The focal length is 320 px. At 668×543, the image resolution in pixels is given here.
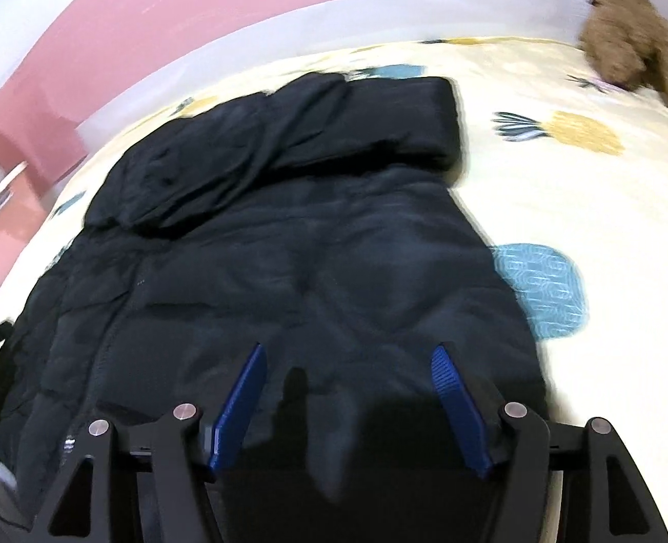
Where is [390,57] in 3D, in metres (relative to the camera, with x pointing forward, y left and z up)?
(0.624, -0.132, 0.515)

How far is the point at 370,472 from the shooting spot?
101 millimetres

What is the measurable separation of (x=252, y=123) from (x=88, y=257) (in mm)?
236

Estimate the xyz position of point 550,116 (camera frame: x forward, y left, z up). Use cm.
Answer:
(32.0, -29.6, 21.4)

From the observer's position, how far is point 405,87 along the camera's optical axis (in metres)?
0.28

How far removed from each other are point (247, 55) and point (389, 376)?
3.010 feet

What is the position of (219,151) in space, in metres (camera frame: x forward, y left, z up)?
(0.257, 0.104, 0.107)

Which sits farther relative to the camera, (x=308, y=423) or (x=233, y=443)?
(x=308, y=423)

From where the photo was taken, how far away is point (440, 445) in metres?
0.10

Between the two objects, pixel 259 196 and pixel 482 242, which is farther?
pixel 259 196

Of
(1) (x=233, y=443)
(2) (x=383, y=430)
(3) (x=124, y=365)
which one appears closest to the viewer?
(1) (x=233, y=443)

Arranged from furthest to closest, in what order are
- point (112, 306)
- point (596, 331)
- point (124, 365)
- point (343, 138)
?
1. point (343, 138)
2. point (112, 306)
3. point (124, 365)
4. point (596, 331)

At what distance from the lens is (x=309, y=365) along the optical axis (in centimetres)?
14.6

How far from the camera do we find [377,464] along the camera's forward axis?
0.340 feet

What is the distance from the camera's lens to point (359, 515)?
0.09 metres

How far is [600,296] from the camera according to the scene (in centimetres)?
15.0

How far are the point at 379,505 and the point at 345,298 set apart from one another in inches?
4.06

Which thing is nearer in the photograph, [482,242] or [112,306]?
[482,242]

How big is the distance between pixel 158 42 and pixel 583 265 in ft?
3.56

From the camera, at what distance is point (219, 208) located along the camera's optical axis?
253mm

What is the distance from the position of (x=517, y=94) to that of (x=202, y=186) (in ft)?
1.60

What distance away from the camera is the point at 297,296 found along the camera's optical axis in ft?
0.58

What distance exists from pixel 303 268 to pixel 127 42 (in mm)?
1039
